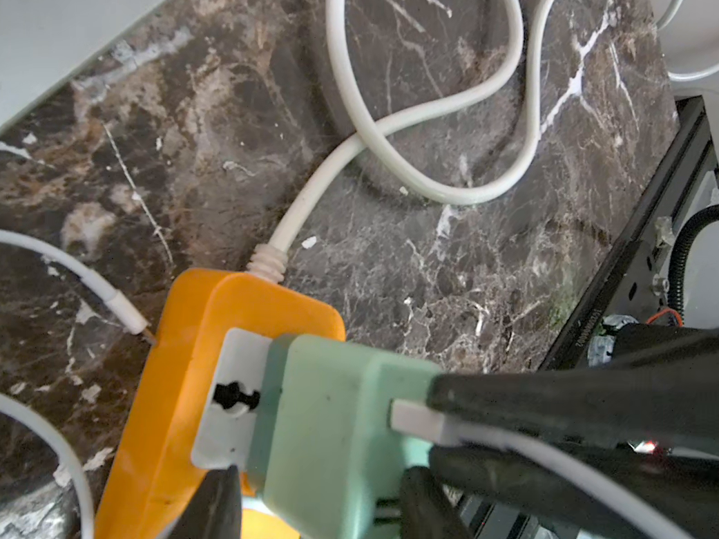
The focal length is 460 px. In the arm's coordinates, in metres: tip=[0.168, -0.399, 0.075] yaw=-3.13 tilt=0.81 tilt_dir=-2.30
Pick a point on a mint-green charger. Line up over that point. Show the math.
Mint-green charger: at (333, 447)
Going straight down, the gripper lands at: (314, 493)
Offset right in the picture ≈ 0.005 m
Offset up in the picture ≈ 0.007 m
Picture right, in the arm's axes = (cos(yaw), sin(yaw)) = (cos(-3.13), sin(-3.13)) = (-1.000, -0.012)
Picture up, in the arm's axes = (-sin(yaw), cos(yaw)) = (0.012, -1.000)
Move = offset right × picture right + offset up × picture up = 0.005 × (-1.000, -0.012) + 0.007 × (0.012, -1.000) = (-0.005, -0.007) m
New position = tip + move = (0.168, -0.399) + (-0.005, -0.007) = (0.163, -0.406) m
Distance to move = √((-0.005)² + (-0.007)²) = 0.009 m
Lined up before moving (within 0.02 m)? 0.009 < 0.02, so yes
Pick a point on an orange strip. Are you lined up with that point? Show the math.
Orange strip: at (175, 390)
Going straight down, the gripper lands at: (314, 493)
Offset right in the picture ≈ -0.016 m
Offset up in the picture ≈ 0.014 m
Picture right, in the arm's axes = (cos(yaw), sin(yaw)) = (cos(-3.13), sin(-3.13)) = (-1.000, -0.012)
Picture up, in the arm's axes = (-sin(yaw), cos(yaw)) = (0.012, -1.000)
Move = offset right × picture right + offset up × picture up = -0.016 × (-1.000, -0.012) + 0.014 × (0.012, -1.000) = (0.016, -0.014) m
New position = tip + move = (0.168, -0.399) + (0.016, -0.014) = (0.184, -0.413) m
Distance to move = √(0.016² + (-0.014)²) = 0.021 m
Lined up (within 0.02 m)? 0.021 ≥ 0.02, so no
